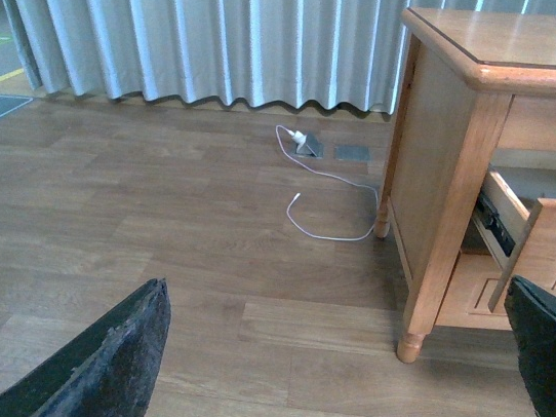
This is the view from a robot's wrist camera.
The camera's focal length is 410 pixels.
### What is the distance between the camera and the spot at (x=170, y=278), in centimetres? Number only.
88.9

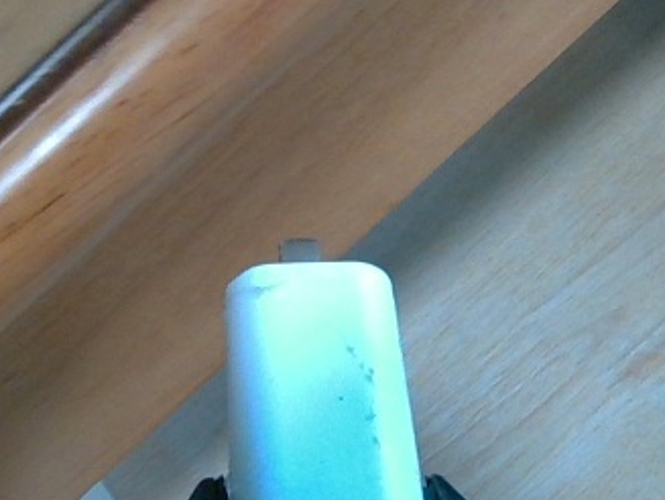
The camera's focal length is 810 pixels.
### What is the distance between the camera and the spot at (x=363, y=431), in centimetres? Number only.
9.0

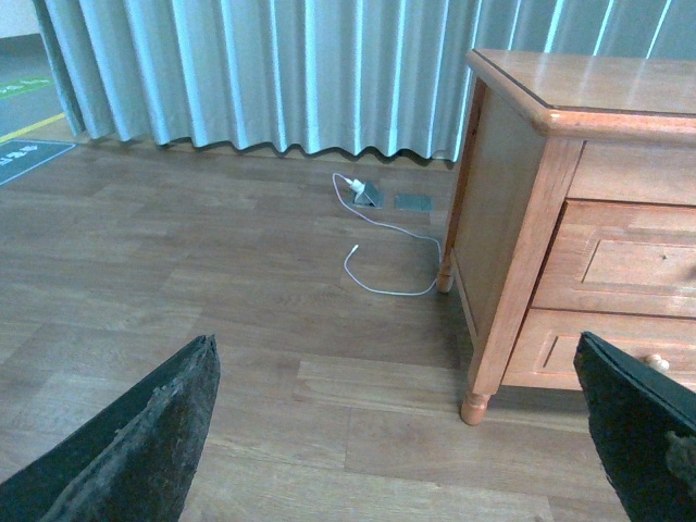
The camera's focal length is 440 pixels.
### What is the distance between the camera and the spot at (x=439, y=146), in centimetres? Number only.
170.3

